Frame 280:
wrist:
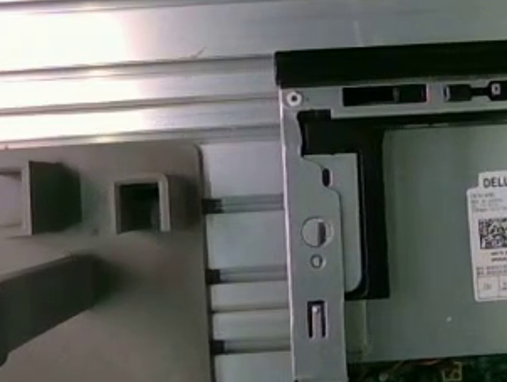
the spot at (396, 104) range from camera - 20.7 cm
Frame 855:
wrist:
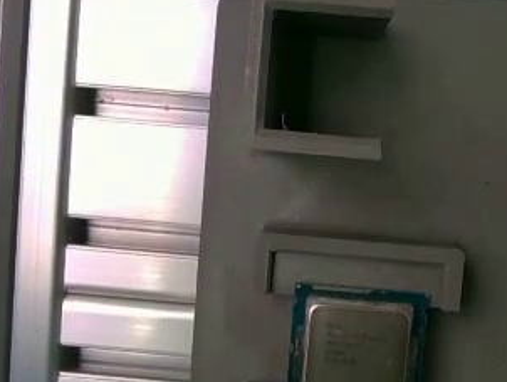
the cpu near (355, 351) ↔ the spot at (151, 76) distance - 10.0 cm
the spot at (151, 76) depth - 20.3 cm
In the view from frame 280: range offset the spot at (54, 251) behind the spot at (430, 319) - 16.8 cm
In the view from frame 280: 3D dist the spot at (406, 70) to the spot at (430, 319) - 8.2 cm
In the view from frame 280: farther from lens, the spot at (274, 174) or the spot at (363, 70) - the spot at (274, 174)
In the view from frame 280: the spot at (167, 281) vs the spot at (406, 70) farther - the spot at (167, 281)
